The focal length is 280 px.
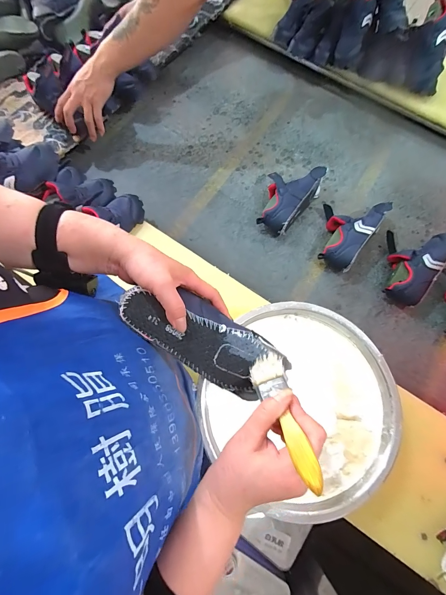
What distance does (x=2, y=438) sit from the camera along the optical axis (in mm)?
141

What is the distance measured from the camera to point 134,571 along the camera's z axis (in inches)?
6.64

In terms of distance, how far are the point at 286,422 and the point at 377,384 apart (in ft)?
1.08

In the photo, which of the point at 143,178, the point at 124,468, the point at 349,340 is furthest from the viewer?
the point at 143,178

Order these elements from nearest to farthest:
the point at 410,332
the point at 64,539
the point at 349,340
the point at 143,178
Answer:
the point at 64,539
the point at 349,340
the point at 410,332
the point at 143,178

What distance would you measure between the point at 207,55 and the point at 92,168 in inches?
21.72

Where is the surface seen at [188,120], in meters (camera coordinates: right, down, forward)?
(-0.103, -0.521, 0.818)

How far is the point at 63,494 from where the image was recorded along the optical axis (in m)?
0.15

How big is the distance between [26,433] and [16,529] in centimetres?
4.2

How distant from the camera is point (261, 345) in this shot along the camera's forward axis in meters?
0.33

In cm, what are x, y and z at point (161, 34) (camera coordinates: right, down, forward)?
(-12.8, -54.7, 57.6)

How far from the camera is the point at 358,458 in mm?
467

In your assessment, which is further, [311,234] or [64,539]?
[311,234]

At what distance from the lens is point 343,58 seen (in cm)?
79.5

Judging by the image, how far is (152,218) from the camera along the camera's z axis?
0.71 meters

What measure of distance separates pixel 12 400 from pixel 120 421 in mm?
86

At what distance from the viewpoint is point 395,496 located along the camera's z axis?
0.52 metres

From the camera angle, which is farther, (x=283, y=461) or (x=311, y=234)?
(x=311, y=234)

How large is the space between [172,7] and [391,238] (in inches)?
27.36

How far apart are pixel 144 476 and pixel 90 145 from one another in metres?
0.84

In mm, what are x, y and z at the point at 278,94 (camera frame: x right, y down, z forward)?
(173, -633, 866)

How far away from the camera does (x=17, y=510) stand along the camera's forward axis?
13.4 centimetres

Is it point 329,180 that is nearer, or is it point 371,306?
point 371,306
